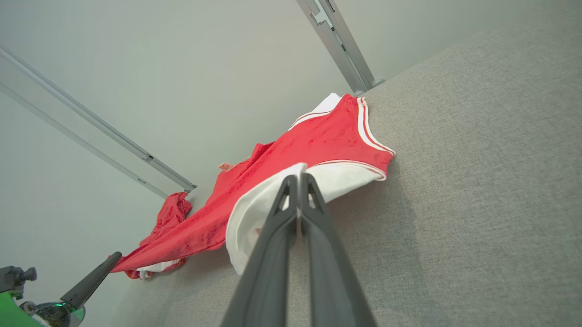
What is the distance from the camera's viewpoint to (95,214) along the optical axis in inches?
33.41

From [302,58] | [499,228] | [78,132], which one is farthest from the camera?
[78,132]

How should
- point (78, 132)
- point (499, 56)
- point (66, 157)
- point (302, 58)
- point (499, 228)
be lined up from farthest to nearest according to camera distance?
point (78, 132)
point (66, 157)
point (302, 58)
point (499, 56)
point (499, 228)

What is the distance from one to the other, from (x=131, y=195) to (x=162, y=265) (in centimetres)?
73.7

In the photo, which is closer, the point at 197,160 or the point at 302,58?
the point at 302,58

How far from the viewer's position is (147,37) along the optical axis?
720 mm

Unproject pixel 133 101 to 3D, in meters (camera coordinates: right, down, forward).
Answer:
(-0.646, -0.251, 0.905)

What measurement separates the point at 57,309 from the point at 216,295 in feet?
0.670

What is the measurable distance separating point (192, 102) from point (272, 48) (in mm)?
392

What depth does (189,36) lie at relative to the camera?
69.5 cm

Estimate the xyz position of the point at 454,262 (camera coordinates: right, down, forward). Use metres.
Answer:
(0.122, 0.075, 0.165)

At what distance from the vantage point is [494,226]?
0.533ft

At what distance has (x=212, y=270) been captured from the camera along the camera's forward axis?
347 mm

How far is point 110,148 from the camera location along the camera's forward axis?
1003 mm

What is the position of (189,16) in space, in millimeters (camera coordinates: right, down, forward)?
(-303, -437, 655)

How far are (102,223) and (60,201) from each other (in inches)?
6.28

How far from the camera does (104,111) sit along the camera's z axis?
0.963m

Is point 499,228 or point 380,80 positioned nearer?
point 499,228

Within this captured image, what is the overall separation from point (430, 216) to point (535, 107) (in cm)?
14.3

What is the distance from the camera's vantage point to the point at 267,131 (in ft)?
2.900

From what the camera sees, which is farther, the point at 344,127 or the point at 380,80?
the point at 380,80

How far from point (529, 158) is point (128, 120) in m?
1.232

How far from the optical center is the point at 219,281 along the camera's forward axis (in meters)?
0.321
